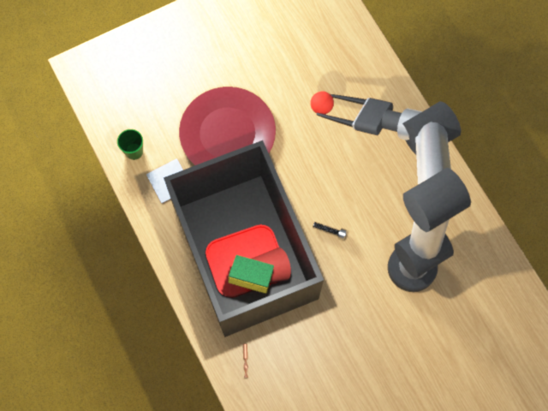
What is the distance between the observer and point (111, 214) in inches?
115.65

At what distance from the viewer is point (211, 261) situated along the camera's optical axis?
226.0cm

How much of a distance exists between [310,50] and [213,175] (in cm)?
51.7

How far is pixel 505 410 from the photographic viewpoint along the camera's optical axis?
2152mm

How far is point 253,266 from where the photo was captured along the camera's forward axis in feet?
6.91

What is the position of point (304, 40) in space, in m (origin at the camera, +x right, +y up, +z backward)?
(0.086, 0.467, -2.466)

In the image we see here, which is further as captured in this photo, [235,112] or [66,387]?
[66,387]

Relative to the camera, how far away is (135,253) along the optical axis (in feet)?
9.50

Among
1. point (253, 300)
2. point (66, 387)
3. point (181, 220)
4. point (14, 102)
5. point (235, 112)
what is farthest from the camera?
point (14, 102)

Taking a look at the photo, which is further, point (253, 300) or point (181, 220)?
point (253, 300)

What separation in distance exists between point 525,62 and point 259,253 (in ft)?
4.65

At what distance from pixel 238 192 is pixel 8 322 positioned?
1004 mm

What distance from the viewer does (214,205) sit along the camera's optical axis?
2311mm

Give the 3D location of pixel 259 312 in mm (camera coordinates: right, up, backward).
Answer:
(-34, -258, -2090)

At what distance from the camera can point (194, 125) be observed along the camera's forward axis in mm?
2375

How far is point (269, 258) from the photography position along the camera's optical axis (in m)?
2.17

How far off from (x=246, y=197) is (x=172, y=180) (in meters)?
0.27
